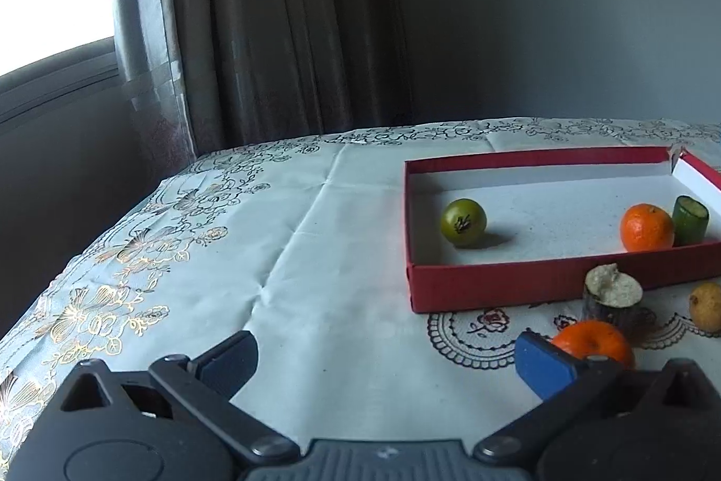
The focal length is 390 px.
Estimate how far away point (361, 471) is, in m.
0.06
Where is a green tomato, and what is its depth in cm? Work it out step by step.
Position in the image: (463, 221)
Edge pixels: (446, 239), (480, 205)
Apparent span = √((480 − 446)² + (239 − 205)²) = 48 px
Actual span ≈ 3.4 cm
Distance = focal length × actual span / apparent span = 390 × 3.4 / 48 = 27.6 cm
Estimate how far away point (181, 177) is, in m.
0.53
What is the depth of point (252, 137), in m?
0.73
